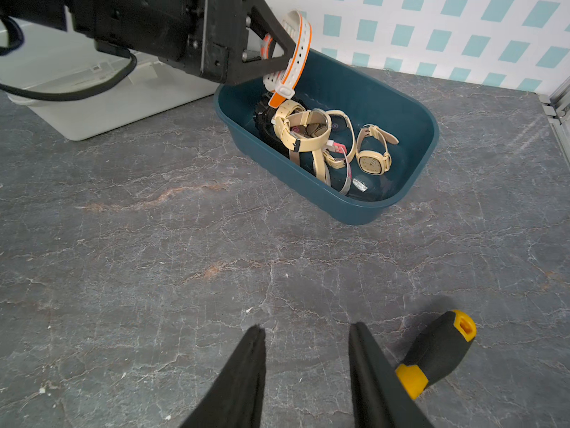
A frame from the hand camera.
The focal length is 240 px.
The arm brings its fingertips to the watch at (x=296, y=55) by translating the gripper 0.4 inches left, 4.2 inches up and 7.7 inches forward.
